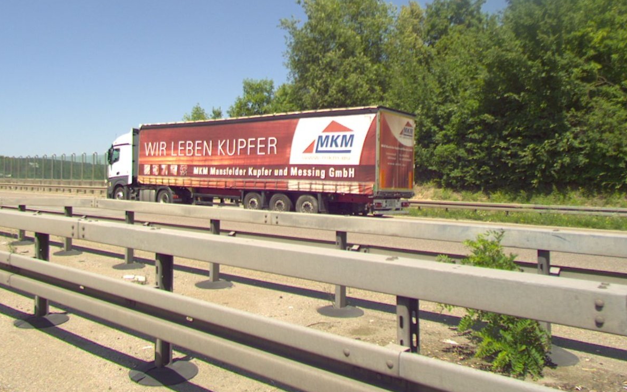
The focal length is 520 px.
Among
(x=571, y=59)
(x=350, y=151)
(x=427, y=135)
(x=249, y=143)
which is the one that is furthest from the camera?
(x=571, y=59)

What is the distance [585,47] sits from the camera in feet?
80.6

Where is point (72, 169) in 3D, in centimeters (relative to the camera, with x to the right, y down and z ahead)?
(-2269, -240, 4769)

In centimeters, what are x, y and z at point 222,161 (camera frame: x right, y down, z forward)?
(-380, -140, 2157)

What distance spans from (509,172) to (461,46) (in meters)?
9.39

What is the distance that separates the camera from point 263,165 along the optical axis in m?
20.1

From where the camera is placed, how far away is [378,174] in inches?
672

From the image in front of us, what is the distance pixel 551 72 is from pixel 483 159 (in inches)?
198

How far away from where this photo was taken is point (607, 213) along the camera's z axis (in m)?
20.7

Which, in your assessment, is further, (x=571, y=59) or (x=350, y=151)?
(x=571, y=59)

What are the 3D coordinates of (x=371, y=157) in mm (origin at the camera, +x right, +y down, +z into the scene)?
(1885, -1218, 17272)

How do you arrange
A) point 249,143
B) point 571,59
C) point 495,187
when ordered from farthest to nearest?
point 495,187 → point 571,59 → point 249,143

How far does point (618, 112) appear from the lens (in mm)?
24556

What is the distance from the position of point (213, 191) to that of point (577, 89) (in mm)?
17394

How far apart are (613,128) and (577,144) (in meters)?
1.51

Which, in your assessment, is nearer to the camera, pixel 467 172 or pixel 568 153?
pixel 467 172

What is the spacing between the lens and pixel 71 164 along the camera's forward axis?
156 ft

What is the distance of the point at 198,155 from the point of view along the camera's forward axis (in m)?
22.5

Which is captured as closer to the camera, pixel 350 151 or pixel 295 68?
pixel 350 151

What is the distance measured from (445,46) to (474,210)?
16.8 metres

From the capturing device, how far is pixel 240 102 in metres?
36.8

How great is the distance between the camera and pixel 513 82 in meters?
27.0

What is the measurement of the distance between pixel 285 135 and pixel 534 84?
12.3 meters
